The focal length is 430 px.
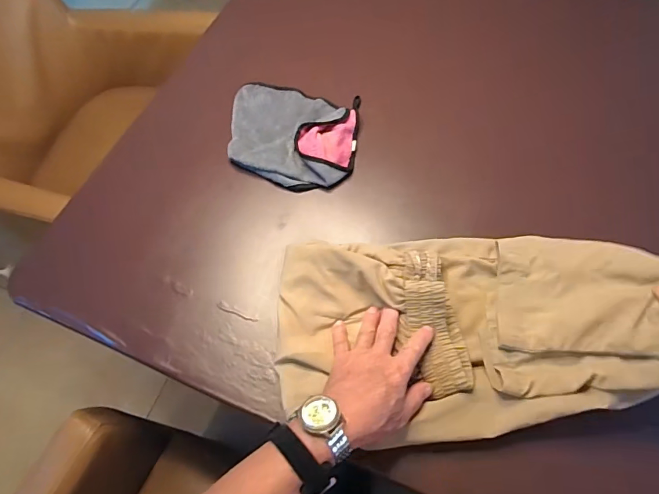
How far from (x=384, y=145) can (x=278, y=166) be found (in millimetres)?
183

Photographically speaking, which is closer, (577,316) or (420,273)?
(577,316)

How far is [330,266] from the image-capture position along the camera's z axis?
570mm

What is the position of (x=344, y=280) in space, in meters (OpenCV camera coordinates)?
(0.019, 0.045, 0.568)

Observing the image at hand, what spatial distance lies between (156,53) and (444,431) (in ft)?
4.248

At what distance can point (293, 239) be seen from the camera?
2.094 feet

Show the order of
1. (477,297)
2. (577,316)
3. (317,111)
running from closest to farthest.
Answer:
(577,316), (477,297), (317,111)

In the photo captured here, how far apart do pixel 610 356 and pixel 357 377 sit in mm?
271

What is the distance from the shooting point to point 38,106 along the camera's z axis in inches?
43.77

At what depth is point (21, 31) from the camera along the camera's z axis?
1.084m

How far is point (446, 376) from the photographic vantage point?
50.2 cm

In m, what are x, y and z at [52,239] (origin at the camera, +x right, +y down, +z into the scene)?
(-0.453, -0.012, 0.687)

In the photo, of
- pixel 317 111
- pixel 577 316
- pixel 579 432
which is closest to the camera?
pixel 577 316

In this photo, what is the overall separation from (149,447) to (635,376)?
79.7 cm

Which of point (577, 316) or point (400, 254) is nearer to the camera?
point (577, 316)

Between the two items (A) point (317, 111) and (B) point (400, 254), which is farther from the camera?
(A) point (317, 111)

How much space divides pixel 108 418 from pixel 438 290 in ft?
1.909

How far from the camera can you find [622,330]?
18.26 inches

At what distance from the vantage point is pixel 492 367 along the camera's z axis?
51.9 cm

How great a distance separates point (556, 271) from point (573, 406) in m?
0.162

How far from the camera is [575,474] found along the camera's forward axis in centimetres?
61.5

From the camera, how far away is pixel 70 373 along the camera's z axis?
1.495 m

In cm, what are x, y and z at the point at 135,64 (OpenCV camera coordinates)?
(-57.0, -53.8, 124.2)
